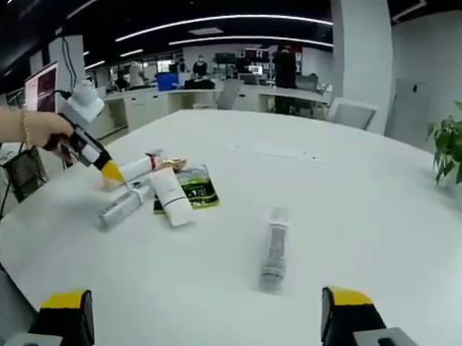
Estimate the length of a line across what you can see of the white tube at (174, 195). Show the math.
Actual span ≈ 4.0 cm
Edge pixels: (162, 202), (183, 191)
Span in pixels = √((183 - 162)² + (202 - 191)²) = 24 px
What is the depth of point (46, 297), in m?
0.210
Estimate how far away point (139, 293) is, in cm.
23.0
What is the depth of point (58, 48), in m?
2.723
